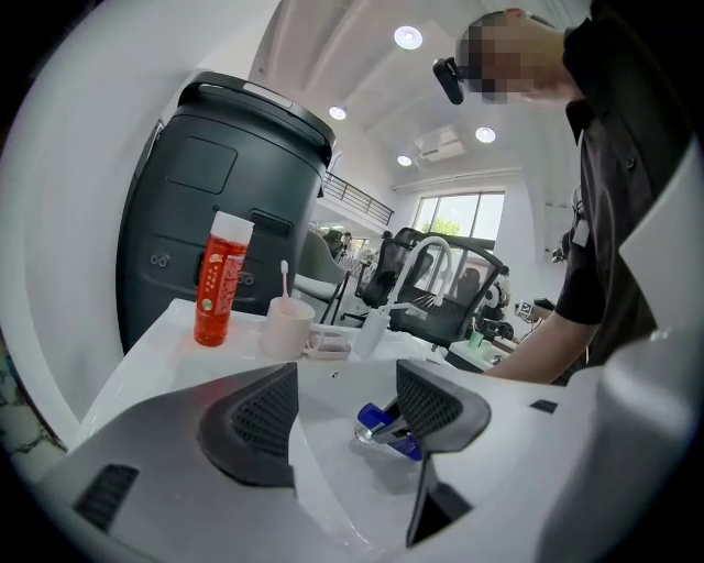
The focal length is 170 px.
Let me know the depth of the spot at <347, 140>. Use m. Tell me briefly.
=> The spot at <347, 140> is at a depth of 4.495m.
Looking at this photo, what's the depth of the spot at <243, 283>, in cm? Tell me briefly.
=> The z-distance from the camera to the spot at <243, 283> is 40.2cm.
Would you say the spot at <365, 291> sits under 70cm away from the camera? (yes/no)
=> No
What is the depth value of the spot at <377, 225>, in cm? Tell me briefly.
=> The distance between the lens and the spot at <377, 225> is 652.6cm.
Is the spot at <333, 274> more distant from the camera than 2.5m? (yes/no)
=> No
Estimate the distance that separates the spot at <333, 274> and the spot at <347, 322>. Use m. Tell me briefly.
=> The direct distance between the spot at <333, 274> and the spot at <347, 322> works out to 1.012m.
